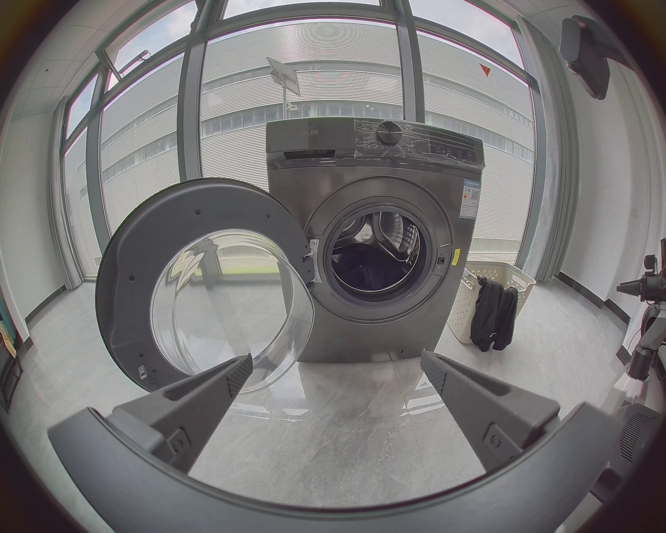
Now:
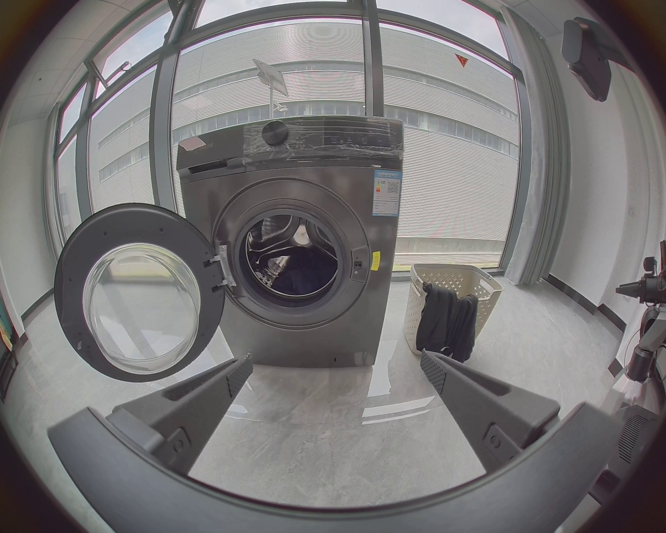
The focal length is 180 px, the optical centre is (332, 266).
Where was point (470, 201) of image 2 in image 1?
[492, 203]
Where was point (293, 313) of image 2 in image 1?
[375, 308]
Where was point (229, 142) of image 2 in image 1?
[337, 133]
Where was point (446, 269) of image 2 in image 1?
[485, 266]
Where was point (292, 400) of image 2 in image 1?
[365, 395]
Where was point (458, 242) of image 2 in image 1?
[481, 241]
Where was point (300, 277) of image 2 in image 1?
[371, 273]
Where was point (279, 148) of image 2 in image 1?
[392, 148]
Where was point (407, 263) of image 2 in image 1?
hidden
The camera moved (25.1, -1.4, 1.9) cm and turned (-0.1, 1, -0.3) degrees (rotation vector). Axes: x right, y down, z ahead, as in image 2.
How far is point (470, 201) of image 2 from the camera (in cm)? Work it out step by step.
Match in image 1: (492, 203)
Lens distortion: too large to triangulate
Depth by eye ≈ 117.8 cm
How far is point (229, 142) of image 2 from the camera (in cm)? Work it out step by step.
Match in image 1: (337, 133)
Lens distortion: too large to triangulate
Depth by eye ≈ 33.6 cm
